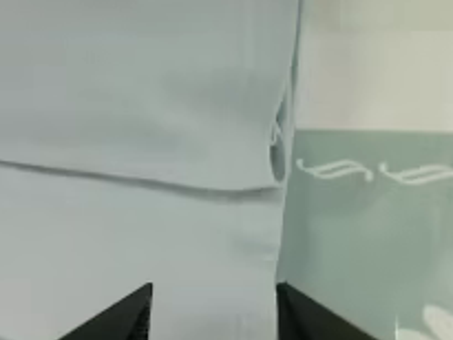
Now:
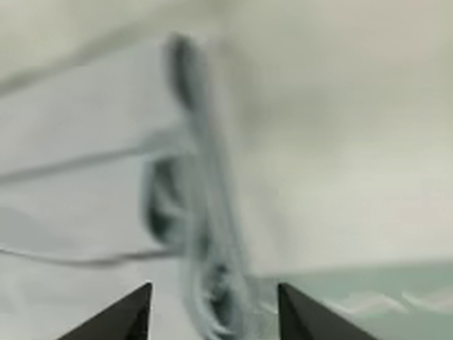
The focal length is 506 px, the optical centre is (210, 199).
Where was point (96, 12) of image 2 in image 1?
out of view
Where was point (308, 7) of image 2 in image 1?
out of view
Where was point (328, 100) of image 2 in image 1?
out of view
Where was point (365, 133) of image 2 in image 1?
out of view
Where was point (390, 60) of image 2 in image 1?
out of view
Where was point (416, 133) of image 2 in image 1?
out of view
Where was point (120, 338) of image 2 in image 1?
on the gripper
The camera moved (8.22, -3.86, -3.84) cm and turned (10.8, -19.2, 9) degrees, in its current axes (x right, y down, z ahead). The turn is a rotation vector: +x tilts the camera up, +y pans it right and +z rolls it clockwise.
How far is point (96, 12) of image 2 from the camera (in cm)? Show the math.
In image 1: out of view, so can't triangulate
Estimated depth ≈ 24.6 cm
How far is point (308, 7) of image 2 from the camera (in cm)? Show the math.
In image 1: out of view, so can't triangulate
Estimated depth ≈ 19.1 cm
